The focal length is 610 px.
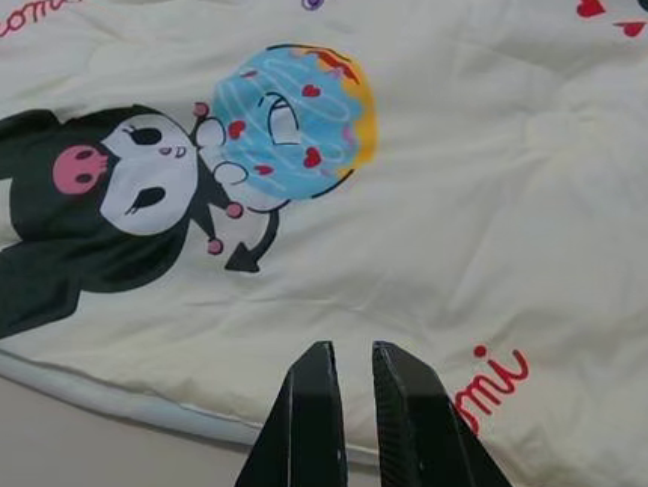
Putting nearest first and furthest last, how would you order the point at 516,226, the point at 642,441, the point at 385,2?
1. the point at 642,441
2. the point at 516,226
3. the point at 385,2

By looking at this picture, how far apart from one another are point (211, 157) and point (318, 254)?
100mm

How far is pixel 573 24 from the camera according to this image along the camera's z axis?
447mm

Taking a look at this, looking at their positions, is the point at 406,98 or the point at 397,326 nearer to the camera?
the point at 397,326

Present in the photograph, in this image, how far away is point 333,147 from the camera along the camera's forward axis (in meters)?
0.41

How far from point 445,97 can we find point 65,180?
0.854 ft

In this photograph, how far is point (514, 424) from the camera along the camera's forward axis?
1.067 ft

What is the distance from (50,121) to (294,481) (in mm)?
422

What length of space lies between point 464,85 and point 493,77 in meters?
0.02

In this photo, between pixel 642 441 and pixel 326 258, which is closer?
pixel 642 441

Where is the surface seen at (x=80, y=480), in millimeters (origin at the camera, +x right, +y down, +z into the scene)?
(-147, 142, 357)

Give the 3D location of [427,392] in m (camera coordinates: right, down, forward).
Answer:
(0.015, 0.022, 0.088)

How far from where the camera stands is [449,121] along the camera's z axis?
42.0cm

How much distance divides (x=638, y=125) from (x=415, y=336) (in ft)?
0.66

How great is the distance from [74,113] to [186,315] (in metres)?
0.17

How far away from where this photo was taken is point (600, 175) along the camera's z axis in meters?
0.39

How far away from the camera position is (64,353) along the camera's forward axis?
1.211ft

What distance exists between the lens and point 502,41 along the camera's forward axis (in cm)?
44.3

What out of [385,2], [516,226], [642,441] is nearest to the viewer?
[642,441]

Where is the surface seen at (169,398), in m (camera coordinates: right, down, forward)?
(-0.091, 0.091, 0.353)

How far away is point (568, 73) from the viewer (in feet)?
1.42

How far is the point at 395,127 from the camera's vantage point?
16.46 inches

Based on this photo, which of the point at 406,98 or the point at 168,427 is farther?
the point at 406,98
